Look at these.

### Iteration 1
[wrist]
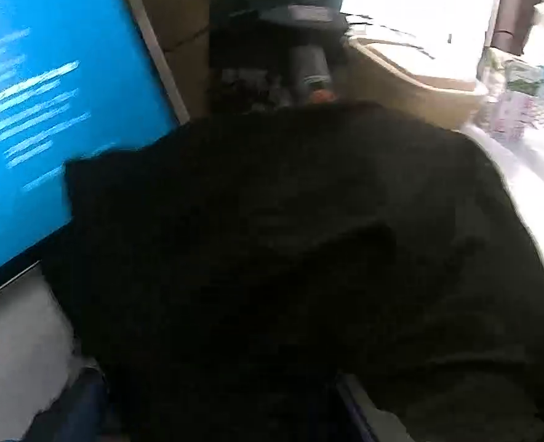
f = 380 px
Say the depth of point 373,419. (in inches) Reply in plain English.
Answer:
Point 373,419 sits 3.3 in from the camera.

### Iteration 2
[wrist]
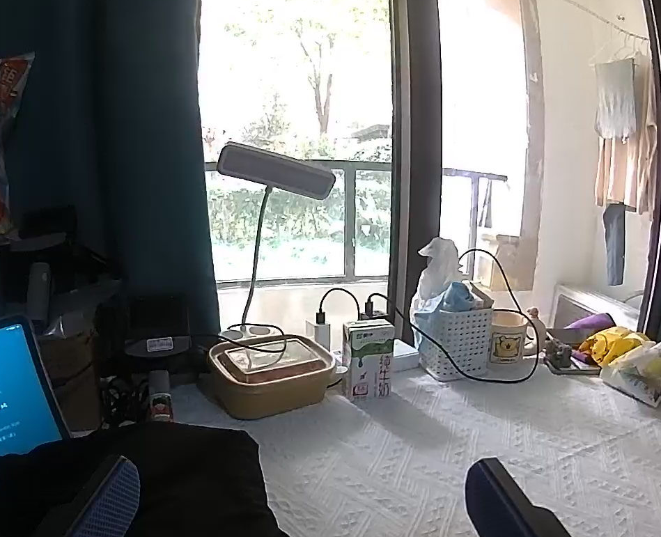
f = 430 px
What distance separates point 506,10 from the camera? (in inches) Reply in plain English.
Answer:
Point 506,10 appears at a camera distance of 81.8 in.
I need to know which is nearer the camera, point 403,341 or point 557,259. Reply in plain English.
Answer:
Comparing point 403,341 and point 557,259, the smaller distance from the camera belongs to point 403,341.
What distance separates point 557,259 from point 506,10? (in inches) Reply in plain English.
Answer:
Going straight from point 557,259 to point 506,10 covers 61.3 in.
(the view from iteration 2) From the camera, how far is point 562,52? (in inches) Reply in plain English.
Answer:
Point 562,52 appears at a camera distance of 79.8 in.
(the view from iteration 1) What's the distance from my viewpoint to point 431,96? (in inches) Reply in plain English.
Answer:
The estimated depth of point 431,96 from the camera is 12.6 in.
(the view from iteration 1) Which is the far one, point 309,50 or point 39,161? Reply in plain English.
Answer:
As for point 309,50 and point 39,161, the farther away is point 309,50.
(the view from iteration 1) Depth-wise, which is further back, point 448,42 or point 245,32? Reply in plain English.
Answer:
Comparing point 448,42 with point 245,32, the object at greater depth is point 448,42.
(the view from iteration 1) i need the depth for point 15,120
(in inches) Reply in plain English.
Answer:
The estimated depth of point 15,120 from the camera is 6.2 in.
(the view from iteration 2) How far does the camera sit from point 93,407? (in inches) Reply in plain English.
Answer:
From where the picture was taken, point 93,407 is about 17.4 in away.
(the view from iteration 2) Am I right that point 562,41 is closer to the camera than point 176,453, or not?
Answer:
nope
